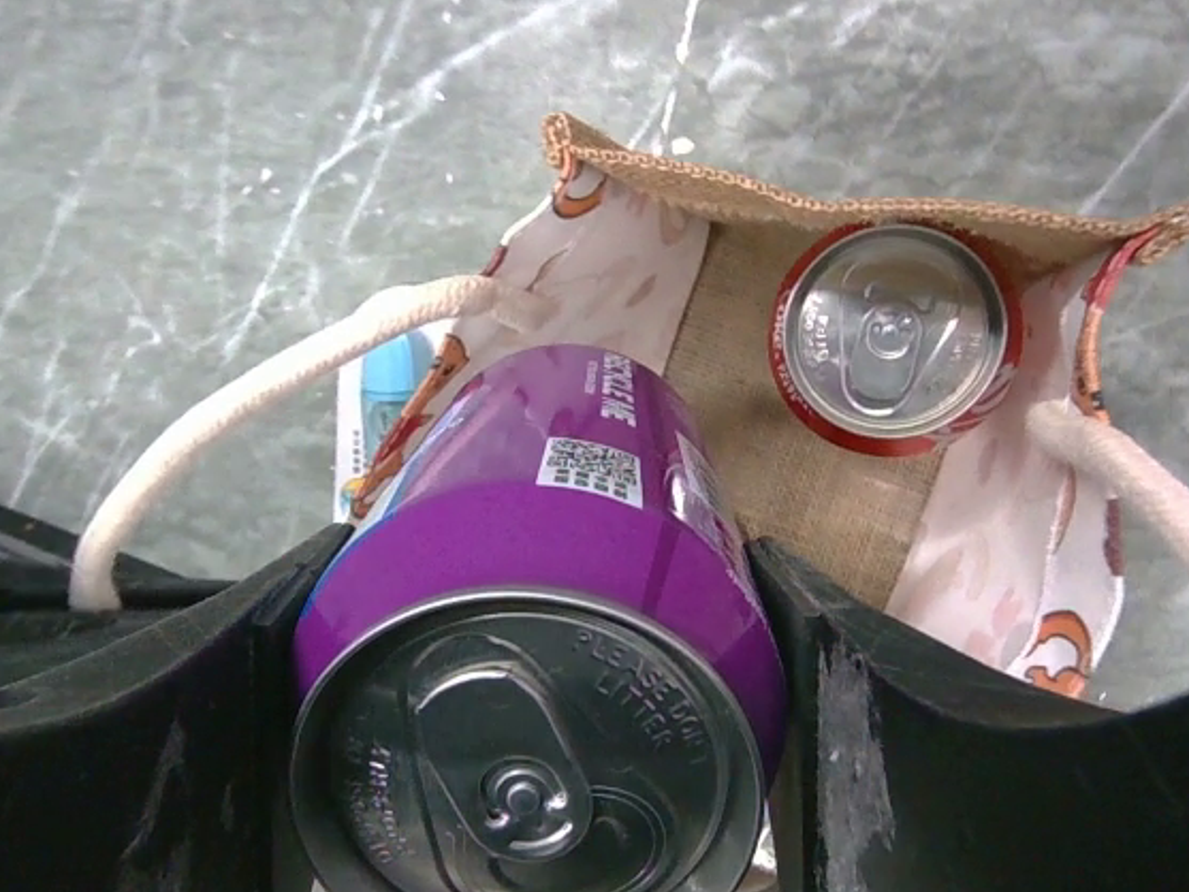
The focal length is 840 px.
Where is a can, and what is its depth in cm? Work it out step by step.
Position in the image: (541, 681)
Opposite edges: (295, 655), (778, 655)
Apparent size = 778 - 295 = 483 px
True size ≈ 5.9 cm
Depth = focal length * true size / apparent size = 840 * 5.9 / 483 = 10.3 cm
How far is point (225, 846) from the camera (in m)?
0.09
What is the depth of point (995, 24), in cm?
30.1
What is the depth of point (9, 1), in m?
0.45
